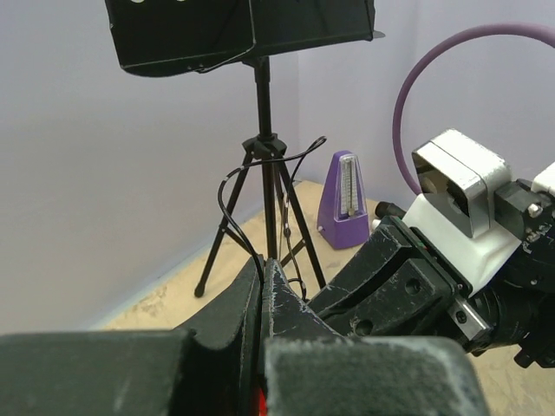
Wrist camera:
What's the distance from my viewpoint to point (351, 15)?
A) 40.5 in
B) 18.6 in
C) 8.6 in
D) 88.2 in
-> B)
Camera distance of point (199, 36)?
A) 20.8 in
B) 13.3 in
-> B)
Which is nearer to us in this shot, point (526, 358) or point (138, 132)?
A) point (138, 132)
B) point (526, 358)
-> B)
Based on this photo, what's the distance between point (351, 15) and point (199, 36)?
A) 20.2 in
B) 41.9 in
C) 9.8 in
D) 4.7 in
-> C)
